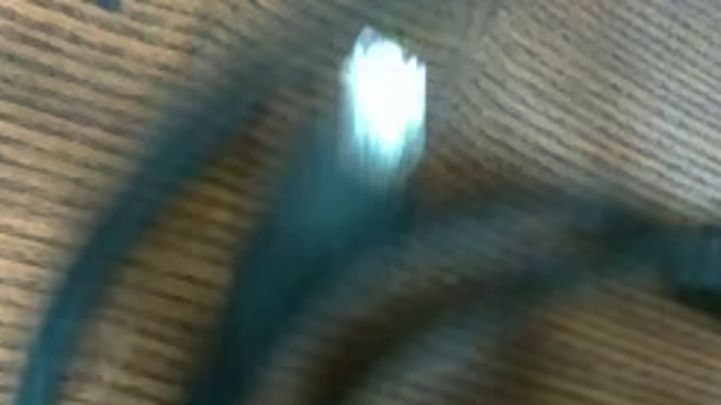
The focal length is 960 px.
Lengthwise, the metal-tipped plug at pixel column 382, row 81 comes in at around 1.9 centimeters.
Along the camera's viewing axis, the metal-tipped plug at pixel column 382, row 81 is 13.2 centimeters out.
